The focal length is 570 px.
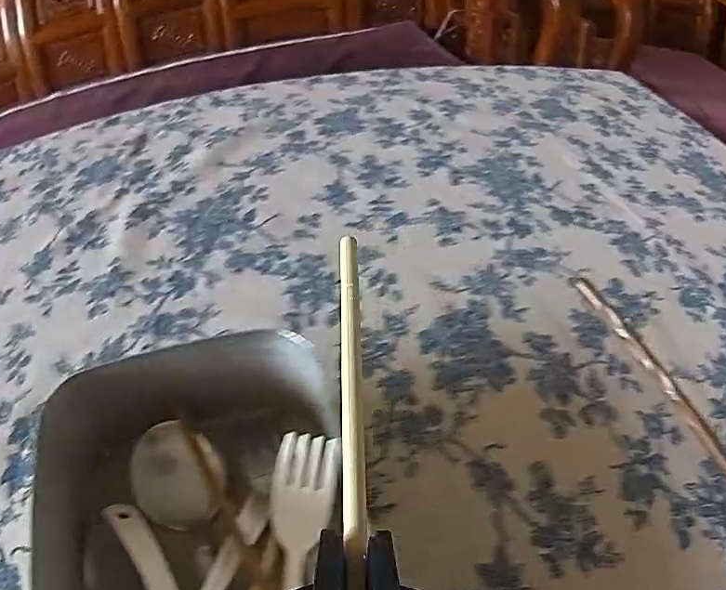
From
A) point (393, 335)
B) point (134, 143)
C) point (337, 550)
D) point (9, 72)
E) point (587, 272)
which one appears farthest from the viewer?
point (9, 72)

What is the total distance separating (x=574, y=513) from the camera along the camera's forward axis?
0.231 meters

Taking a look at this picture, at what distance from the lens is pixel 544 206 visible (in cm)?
42.0

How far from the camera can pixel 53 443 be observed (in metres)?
0.208

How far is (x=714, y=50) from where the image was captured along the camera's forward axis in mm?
1281

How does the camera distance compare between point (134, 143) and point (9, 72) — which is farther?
point (9, 72)

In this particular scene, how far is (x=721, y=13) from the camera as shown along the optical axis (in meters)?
1.215

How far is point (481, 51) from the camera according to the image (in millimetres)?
995

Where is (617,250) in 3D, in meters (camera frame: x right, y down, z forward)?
(0.181, -0.038, 0.382)

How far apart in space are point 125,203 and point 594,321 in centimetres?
36.3

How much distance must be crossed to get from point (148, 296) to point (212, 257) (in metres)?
0.051

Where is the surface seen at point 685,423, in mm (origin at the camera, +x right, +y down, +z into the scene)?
(175, 62, 268)

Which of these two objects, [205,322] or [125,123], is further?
[125,123]

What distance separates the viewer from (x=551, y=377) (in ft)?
0.960

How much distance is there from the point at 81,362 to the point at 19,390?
42 millimetres

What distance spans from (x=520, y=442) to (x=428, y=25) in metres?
1.165

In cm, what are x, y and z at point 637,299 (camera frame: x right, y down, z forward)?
(17.7, -0.3, 34.2)

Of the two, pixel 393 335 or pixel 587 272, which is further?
pixel 587 272

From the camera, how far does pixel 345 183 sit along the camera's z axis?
0.444 m

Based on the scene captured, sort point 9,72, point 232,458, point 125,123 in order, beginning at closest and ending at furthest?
1. point 232,458
2. point 125,123
3. point 9,72

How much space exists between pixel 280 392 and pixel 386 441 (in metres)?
0.055

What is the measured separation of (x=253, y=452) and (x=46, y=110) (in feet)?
3.467

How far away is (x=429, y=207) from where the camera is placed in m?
0.416
